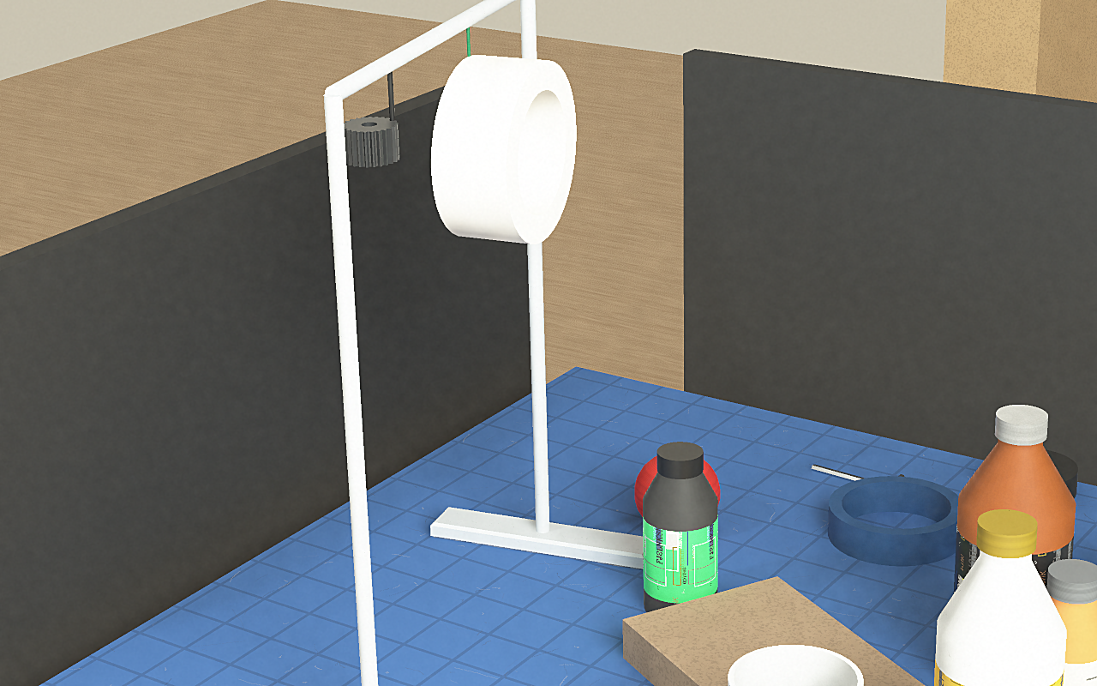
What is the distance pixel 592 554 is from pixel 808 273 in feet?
1.65

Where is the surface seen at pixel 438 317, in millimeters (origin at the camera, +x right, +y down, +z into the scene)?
(-88, -20, 1747)

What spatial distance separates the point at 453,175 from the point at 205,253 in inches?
10.98

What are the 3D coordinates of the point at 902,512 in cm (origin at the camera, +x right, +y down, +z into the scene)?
(25.5, 12.2, 158.1)

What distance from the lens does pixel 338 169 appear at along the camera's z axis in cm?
117.2

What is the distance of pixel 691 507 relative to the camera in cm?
140.9

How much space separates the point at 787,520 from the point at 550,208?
35.1 cm

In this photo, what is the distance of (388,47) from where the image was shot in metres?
6.85

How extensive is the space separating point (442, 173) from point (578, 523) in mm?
375

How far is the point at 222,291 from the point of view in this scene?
1523 millimetres

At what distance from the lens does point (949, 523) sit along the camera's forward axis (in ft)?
4.95

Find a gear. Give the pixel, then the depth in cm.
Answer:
(371, 141), 121.5 cm

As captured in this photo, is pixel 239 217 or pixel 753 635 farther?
pixel 239 217

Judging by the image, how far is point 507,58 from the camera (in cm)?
131.8

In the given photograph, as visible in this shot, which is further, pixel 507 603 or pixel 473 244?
pixel 473 244

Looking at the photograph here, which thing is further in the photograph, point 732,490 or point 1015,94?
point 1015,94

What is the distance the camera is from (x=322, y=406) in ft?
5.39

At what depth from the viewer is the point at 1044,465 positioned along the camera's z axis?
1.28 metres
